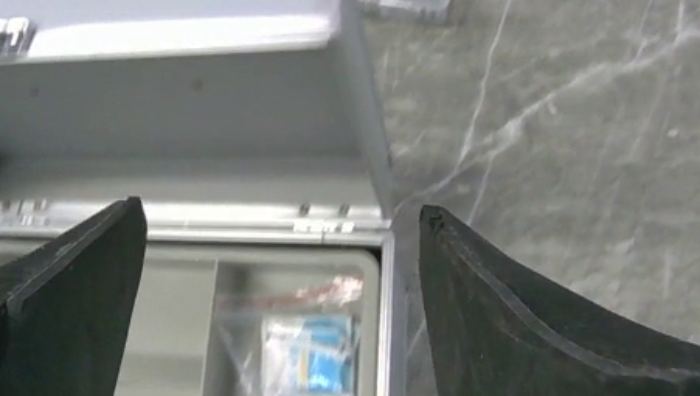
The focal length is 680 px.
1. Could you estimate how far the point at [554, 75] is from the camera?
Roughly 19.0 inches.
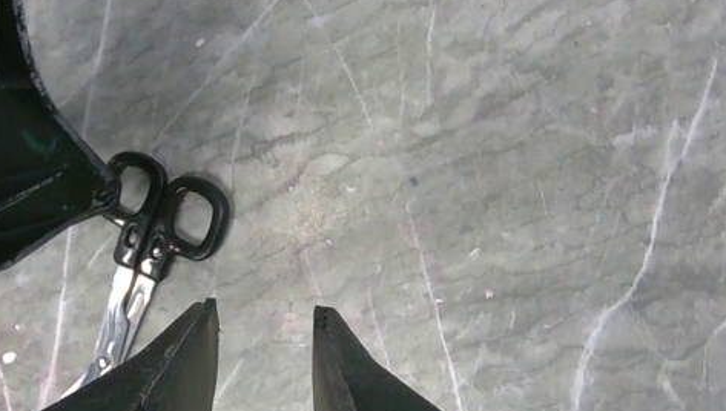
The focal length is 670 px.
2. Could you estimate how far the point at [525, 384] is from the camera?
Roughly 9.4 inches.
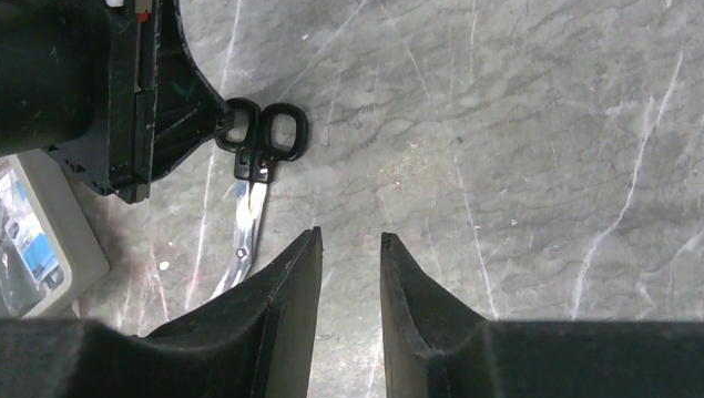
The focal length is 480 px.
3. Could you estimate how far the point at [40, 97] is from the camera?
Roughly 6.5 inches.
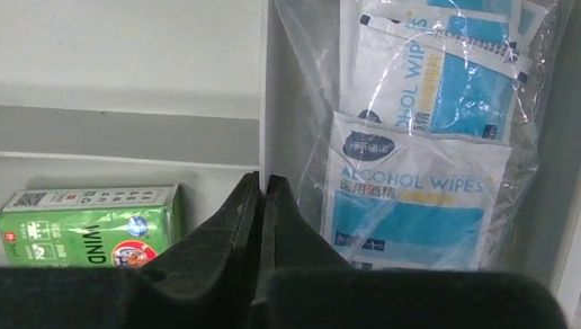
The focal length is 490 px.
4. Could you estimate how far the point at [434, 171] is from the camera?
Roughly 5.6 inches.
